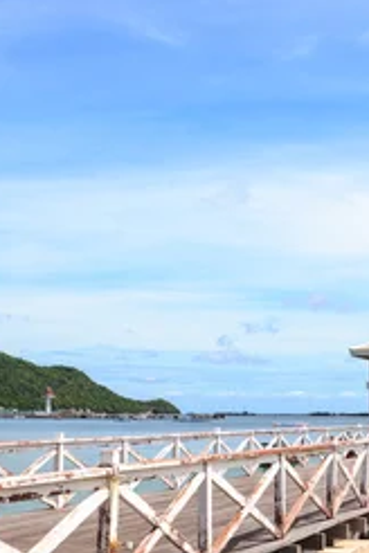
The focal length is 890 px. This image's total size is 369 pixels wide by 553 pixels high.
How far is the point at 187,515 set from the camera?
35.2 ft

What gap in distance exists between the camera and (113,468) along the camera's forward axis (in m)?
6.09

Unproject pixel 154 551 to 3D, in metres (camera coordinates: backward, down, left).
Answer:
(-8.06, 2.55, 0.28)

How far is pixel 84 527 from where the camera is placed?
9.74 meters

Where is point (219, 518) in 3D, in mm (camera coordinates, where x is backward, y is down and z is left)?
(-10734, 2997, -427)

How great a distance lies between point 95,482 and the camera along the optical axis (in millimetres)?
6021

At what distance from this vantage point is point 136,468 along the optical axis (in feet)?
20.8

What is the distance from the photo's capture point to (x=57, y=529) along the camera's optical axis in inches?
217

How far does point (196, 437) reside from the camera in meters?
15.2

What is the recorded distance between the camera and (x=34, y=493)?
18.6ft

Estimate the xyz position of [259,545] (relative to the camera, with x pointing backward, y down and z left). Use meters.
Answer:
(-8.56, 2.67, -0.74)

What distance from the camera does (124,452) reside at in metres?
13.1
